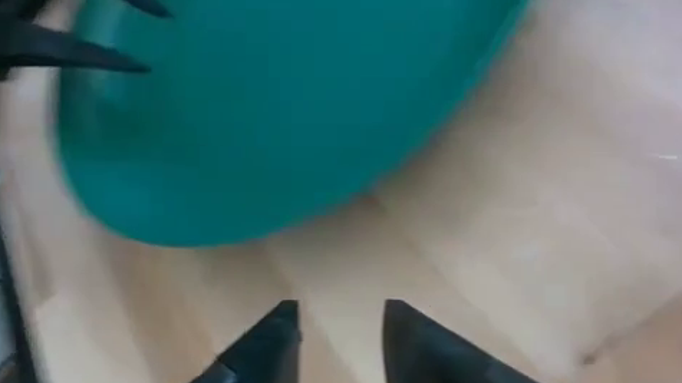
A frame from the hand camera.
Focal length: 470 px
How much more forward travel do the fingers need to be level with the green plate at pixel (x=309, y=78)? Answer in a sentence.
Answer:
Projected onto the approach axis, the distance from the fingertips to the green plate at pixel (x=309, y=78) comes to 11.7 centimetres.
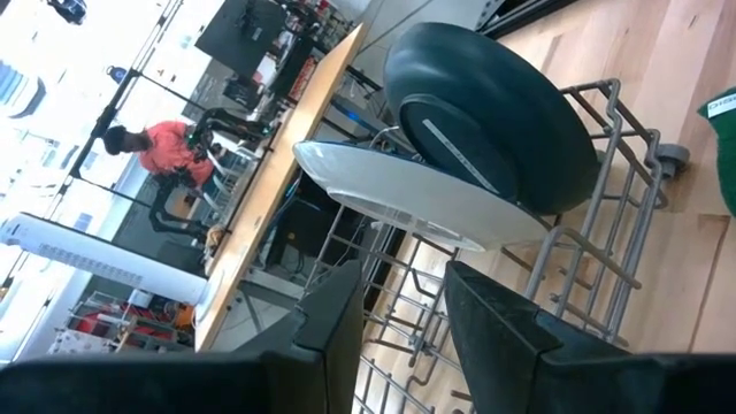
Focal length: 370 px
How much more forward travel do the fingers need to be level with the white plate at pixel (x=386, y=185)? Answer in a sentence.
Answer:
Projected onto the approach axis, the distance from the fingertips to the white plate at pixel (x=386, y=185) comes to 12.1 centimetres.
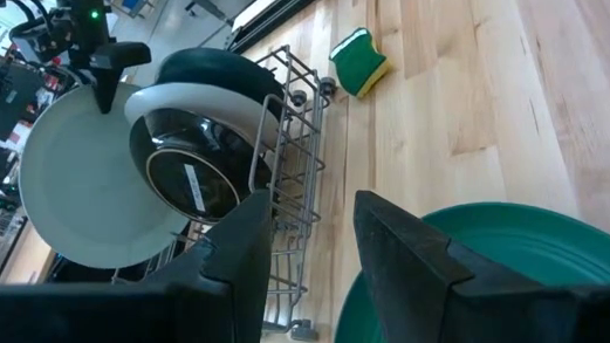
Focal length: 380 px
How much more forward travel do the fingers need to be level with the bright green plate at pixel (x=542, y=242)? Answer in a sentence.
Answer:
Projected onto the approach axis, the distance from the fingertips to the bright green plate at pixel (x=542, y=242) comes to 13.8 centimetres.
